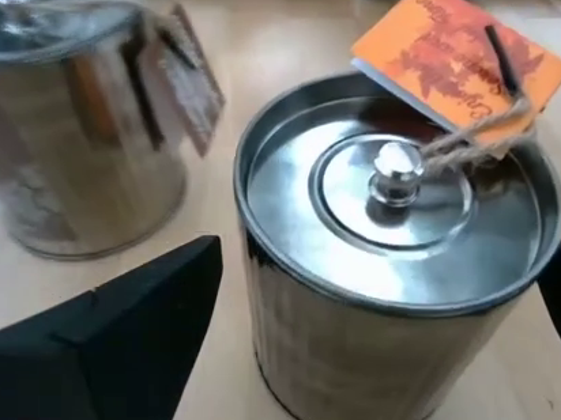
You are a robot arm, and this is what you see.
L/R offset from the gripper to the silver can at (27,87)	Left: 0.10 m
the metal tin at (396,253) in-plane TCP correction	Right: 0.00 m, then up: 0.01 m
shift to point the gripper at the orange card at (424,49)	Right: 0.01 m, then up: 0.05 m
Tool tip up/down in camera frame to the silver can at (27,87)	Up
approach-axis distance from the fingertips to the orange card	0.02 m
